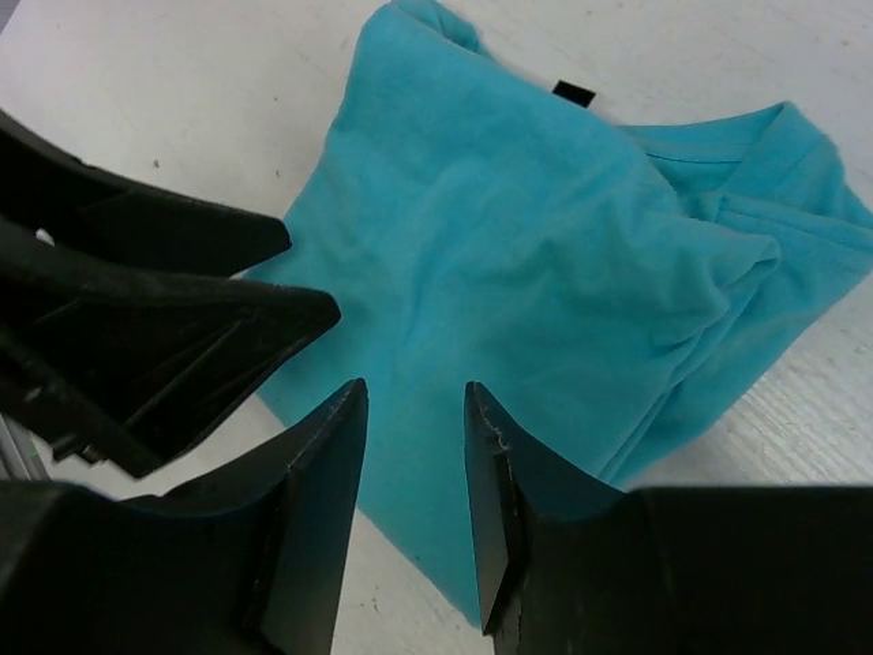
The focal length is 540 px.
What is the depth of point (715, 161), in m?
0.207
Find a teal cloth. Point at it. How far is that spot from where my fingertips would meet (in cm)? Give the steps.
Where the fingertips would meet: pixel (414, 395), depth: about 14.9 cm
Teal cloth: pixel (510, 242), depth: about 21.1 cm
Forward = object depth - fingertip depth = 21.1 - 14.9 = 6.2 cm
Right of the fingertips: about 3.5 cm
Down from the fingertips: about -5.3 cm
Straight-line distance = sqrt(forward^2 + right^2 + down^2) = sqrt(6.2^2 + 3.5^2 + (-5.3)^2) = 8.9 cm
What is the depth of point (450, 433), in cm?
22.4
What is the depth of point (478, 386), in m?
0.141
